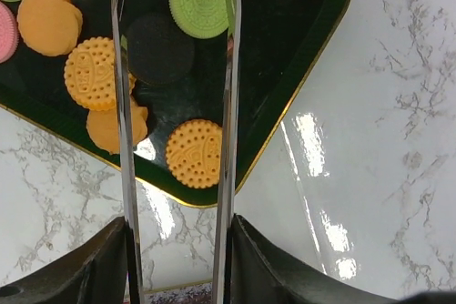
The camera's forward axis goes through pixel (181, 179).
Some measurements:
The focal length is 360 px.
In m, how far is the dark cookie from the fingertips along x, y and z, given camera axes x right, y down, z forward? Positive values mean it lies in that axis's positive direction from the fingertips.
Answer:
(-0.012, -0.101, 0.074)
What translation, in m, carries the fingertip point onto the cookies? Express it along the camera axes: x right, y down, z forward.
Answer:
(0.010, -0.037, 0.097)
